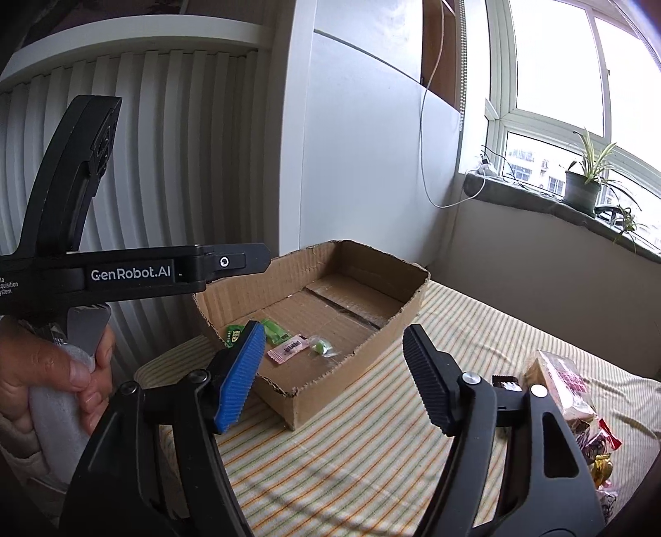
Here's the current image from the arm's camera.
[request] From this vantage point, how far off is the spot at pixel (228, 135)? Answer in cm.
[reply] Roughly 34.1 centimetres
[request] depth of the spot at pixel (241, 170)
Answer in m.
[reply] Roughly 0.361 metres
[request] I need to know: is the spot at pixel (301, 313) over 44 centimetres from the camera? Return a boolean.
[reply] False
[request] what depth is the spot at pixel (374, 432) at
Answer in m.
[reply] Roughly 0.180 metres
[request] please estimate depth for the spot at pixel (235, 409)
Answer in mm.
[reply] Roughly 71 millimetres
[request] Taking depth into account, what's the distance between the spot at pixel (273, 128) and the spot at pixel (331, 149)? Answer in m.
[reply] Roughly 0.096 metres
